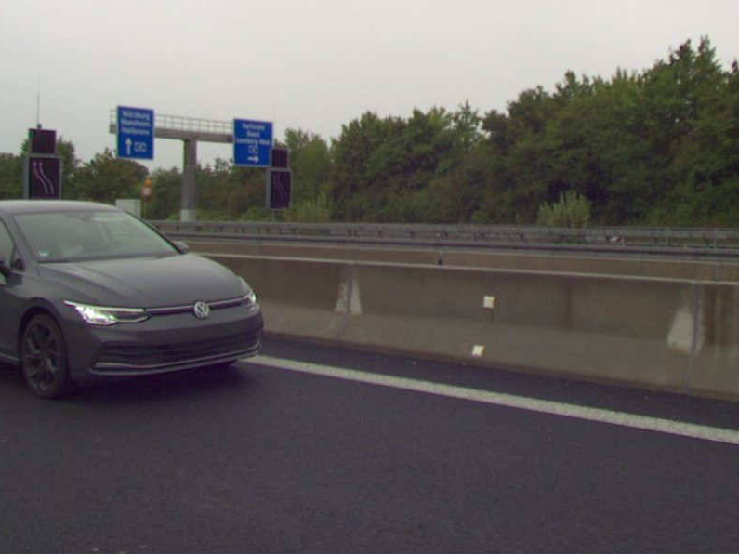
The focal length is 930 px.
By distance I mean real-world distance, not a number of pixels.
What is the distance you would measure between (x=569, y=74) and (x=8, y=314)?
211 feet

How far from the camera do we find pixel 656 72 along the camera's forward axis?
194 feet

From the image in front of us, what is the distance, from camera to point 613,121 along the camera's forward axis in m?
59.6

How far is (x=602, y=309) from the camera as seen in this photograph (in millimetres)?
7401

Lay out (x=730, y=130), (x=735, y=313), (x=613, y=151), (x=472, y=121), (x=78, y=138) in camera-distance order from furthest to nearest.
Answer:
(x=472, y=121) → (x=613, y=151) → (x=730, y=130) → (x=78, y=138) → (x=735, y=313)

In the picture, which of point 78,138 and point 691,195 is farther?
point 691,195

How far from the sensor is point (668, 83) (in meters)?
57.7

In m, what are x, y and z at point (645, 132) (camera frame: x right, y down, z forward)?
(18.27, -9.29, 60.60)

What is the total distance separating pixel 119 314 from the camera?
7.70 m

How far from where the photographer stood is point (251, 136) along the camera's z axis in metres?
70.6

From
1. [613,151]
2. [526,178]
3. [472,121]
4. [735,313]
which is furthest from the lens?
[472,121]

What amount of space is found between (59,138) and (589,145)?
3201 centimetres

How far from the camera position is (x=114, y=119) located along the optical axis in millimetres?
61592

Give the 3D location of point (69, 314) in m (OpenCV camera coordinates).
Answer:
(-2.40, 0.28, 7.52)

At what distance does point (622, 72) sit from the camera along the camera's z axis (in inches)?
2552

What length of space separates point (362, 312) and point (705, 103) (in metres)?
50.6

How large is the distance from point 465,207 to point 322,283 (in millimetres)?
62826

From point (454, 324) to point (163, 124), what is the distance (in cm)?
6091

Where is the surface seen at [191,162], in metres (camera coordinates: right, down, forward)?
(-12.93, -8.21, 67.33)

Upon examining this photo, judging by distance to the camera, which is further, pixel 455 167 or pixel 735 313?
pixel 455 167

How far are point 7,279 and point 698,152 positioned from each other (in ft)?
169

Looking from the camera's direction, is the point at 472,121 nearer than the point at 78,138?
No

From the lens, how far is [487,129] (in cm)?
6918
